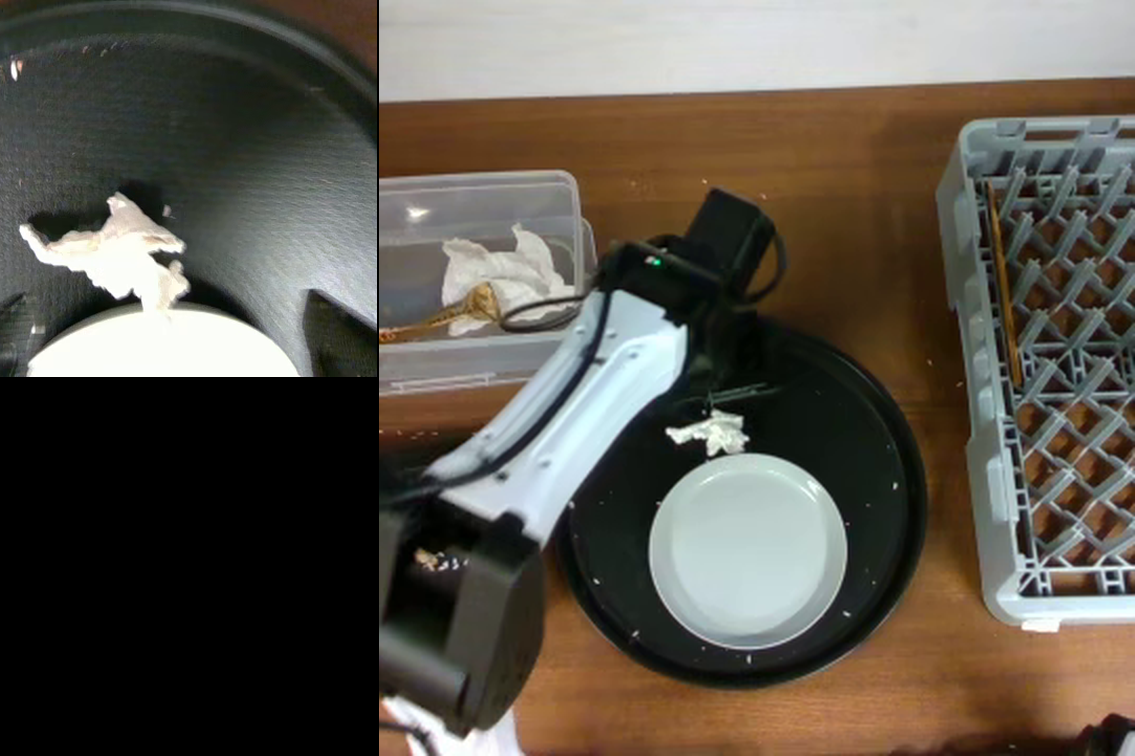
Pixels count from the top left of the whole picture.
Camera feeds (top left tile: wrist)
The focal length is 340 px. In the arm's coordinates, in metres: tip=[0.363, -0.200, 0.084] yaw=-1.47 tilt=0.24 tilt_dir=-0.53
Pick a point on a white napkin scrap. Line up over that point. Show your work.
White napkin scrap: at (113, 252)
Spot straight below the gripper: (150, 230)
Gap right in the image ≈ -0.017 m
Gap up in the image ≈ -0.010 m
Image right, in the arm's axes = (cos(yaw), sin(yaw)) = (cos(-1.47), sin(-1.47)) = (0.101, -0.995)
Image up, in the arm's axes = (-sin(yaw), cos(yaw)) = (0.995, 0.101)
Move = gap right × image right + gap up × image up = -0.017 × (0.101, -0.995) + (-0.010) × (0.995, 0.101) = (-0.012, 0.016) m
New position = tip + move = (0.363, -0.200) + (-0.012, 0.016) = (0.351, -0.184) m
Length of the move = √((-0.012)² + 0.016²) = 0.02000 m
Lined up before moving (within 0.02 m)? 0.02000 ≥ 0.02, so no
